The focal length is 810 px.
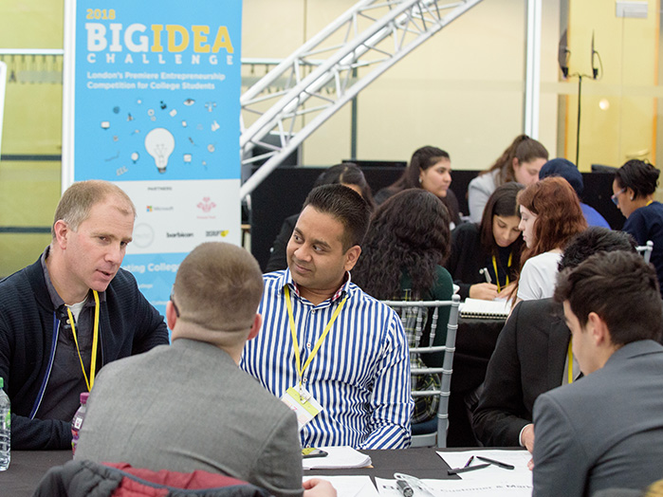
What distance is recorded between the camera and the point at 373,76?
684 centimetres

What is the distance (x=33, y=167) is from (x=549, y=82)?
5490mm

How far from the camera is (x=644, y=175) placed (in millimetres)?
4959

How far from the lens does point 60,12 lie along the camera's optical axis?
498 centimetres

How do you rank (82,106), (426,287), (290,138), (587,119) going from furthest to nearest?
1. (587,119)
2. (290,138)
3. (82,106)
4. (426,287)

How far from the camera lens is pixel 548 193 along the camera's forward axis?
3126mm

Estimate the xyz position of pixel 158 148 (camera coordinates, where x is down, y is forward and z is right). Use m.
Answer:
(-0.52, 4.16, -0.90)

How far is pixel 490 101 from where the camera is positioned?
8.45 meters

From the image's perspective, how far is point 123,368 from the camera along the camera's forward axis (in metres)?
1.30

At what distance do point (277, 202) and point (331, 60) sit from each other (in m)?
1.24

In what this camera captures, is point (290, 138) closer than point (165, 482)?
No

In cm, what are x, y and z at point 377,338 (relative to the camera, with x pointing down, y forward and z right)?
(25, 229, 13)

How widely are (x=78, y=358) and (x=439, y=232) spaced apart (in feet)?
5.13

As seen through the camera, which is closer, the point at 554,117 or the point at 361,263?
the point at 361,263

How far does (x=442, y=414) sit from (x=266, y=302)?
2.77 feet

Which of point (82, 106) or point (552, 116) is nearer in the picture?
point (82, 106)

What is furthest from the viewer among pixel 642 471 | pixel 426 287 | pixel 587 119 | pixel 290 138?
pixel 587 119

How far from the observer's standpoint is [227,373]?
1.27m

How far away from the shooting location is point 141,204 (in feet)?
13.7

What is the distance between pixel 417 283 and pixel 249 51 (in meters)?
5.52

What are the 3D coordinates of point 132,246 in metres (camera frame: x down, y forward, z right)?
(-0.01, 4.18, -1.04)

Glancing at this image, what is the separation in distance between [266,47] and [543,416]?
7167 millimetres

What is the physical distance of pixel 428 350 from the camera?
2813 millimetres
